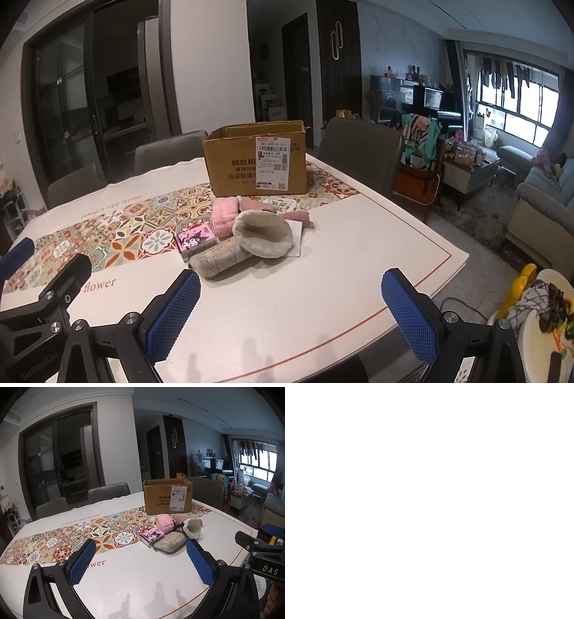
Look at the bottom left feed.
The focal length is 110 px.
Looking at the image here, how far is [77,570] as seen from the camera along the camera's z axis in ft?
0.22

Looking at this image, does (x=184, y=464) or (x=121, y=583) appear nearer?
(x=121, y=583)

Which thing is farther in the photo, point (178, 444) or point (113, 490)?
point (178, 444)

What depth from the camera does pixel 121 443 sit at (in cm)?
143.9

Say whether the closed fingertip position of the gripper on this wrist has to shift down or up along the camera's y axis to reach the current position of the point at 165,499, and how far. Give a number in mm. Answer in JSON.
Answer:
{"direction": "up", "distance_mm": 76}

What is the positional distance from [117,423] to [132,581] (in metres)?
1.85

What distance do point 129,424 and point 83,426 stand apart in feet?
2.66

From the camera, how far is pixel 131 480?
1716mm

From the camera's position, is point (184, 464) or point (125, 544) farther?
point (184, 464)

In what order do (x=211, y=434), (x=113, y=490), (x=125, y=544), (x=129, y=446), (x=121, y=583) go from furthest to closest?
1. (x=211, y=434)
2. (x=129, y=446)
3. (x=113, y=490)
4. (x=125, y=544)
5. (x=121, y=583)

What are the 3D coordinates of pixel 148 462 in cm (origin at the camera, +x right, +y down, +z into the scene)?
(27.2, -165.3, 375.0)

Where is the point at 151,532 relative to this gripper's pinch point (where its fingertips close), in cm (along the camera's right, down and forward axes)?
(3.6, 4.9, 24.5)

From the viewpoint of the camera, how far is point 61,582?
4.4 centimetres

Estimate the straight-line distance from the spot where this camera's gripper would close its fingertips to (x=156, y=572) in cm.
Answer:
18.7

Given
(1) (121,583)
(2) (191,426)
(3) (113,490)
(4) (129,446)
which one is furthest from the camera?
(2) (191,426)

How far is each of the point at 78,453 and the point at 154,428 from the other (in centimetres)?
255.3

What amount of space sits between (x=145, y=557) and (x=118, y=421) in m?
1.81

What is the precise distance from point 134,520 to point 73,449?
3.67 metres

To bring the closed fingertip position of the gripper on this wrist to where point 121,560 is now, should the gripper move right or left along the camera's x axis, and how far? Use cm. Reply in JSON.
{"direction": "left", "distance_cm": 5.9}

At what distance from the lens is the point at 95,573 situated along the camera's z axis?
256 millimetres

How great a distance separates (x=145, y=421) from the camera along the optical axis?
269.9cm

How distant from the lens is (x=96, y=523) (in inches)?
21.06

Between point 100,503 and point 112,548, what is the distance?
536mm

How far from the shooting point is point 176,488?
1.568ft

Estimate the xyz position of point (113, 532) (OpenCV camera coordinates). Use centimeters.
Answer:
(-11.9, 10.1, 45.0)

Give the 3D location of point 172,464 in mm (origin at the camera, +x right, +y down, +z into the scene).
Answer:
(843, -1184, 2715)

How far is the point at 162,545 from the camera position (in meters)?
0.31
